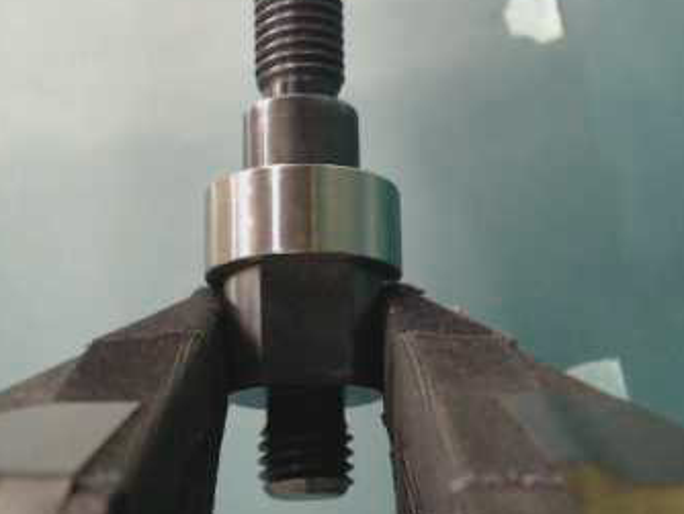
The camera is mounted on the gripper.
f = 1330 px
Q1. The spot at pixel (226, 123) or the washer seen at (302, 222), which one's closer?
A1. The washer seen at (302, 222)

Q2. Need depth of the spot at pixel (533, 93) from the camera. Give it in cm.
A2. 27.5cm

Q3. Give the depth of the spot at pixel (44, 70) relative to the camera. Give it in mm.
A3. 302mm

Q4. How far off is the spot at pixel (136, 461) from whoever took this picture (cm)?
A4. 9.8cm

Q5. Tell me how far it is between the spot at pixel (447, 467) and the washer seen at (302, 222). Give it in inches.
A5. 1.9in

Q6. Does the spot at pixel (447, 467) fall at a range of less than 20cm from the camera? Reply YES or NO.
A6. YES

